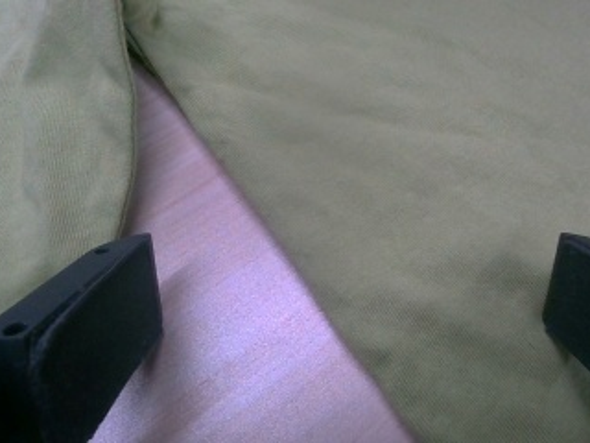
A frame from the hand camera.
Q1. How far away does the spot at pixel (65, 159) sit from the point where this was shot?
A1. 0.112 meters

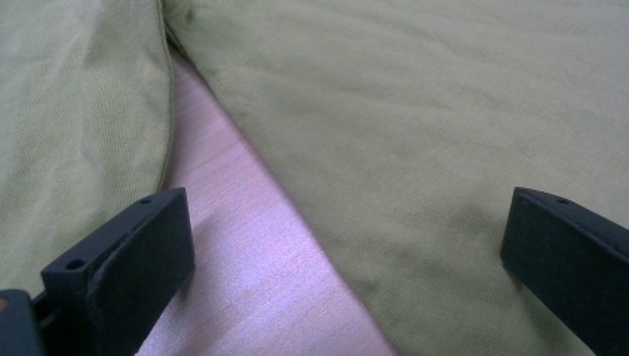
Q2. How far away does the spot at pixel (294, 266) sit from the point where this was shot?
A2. 0.096 meters

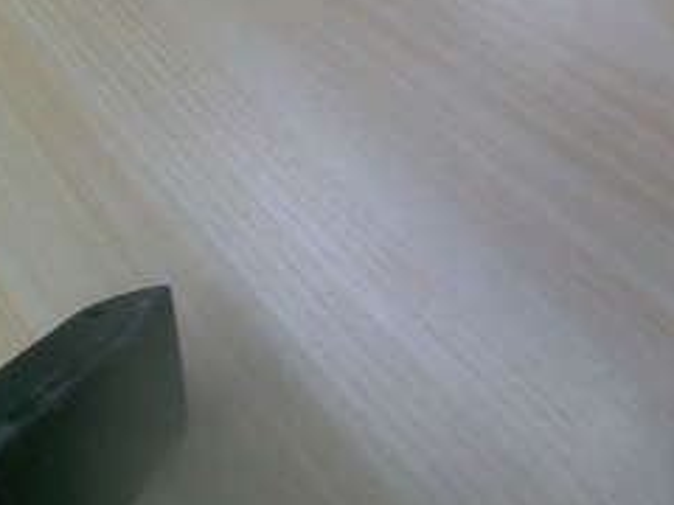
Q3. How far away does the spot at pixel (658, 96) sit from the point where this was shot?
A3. 0.120 meters

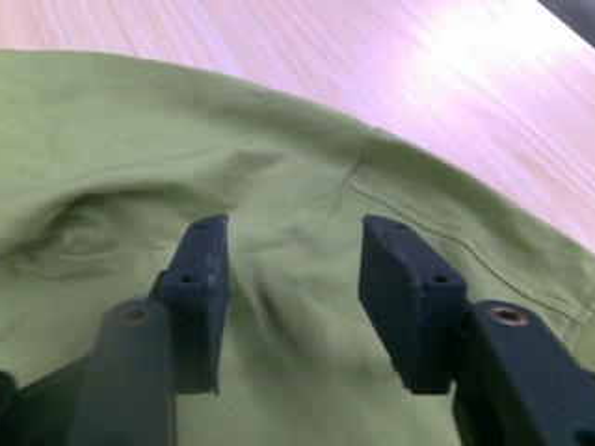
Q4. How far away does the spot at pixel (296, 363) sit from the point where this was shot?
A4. 0.149 meters

